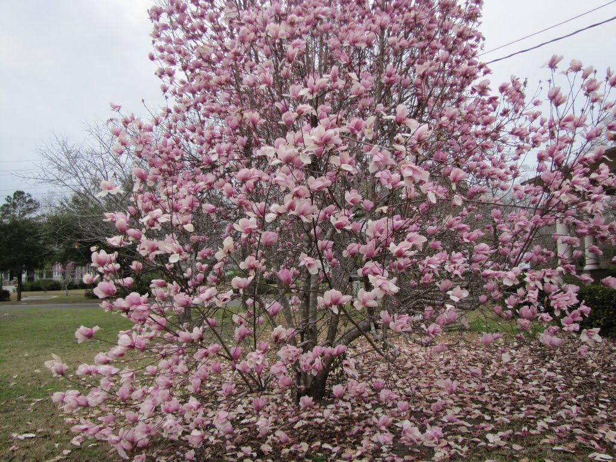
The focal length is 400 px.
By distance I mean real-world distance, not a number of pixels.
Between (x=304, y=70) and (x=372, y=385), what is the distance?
2.79 metres

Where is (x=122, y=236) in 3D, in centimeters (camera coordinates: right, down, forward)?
(-102, 3, 220)

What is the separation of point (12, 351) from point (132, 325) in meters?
2.37

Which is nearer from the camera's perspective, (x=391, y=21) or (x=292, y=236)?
(x=391, y=21)

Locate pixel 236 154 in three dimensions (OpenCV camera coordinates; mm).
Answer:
(-595, -630, 3328)

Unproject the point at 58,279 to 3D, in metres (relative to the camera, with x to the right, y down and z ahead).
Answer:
(-23.13, 4.48, 37.22)

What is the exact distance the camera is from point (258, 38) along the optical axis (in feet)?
10.5

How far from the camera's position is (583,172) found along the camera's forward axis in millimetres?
2537

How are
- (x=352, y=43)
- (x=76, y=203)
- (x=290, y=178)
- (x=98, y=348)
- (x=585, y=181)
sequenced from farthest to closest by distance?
(x=76, y=203)
(x=98, y=348)
(x=352, y=43)
(x=585, y=181)
(x=290, y=178)

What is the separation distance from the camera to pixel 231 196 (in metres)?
2.40

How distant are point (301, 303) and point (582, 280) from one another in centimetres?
227

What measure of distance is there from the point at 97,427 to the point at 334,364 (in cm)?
202

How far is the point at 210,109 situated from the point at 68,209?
10840 mm

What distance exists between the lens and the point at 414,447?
292 centimetres

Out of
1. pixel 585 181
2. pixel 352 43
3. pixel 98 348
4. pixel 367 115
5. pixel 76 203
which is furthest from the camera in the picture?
pixel 76 203

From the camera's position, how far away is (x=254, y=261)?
6.48 feet

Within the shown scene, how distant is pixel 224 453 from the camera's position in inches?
116

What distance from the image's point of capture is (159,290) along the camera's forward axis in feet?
7.80

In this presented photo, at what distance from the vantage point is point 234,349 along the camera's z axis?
7.10 ft

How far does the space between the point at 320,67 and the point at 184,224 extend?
1979mm

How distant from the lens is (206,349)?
204cm

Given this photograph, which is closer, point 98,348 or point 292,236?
point 292,236

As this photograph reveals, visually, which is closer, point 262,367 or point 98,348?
point 262,367
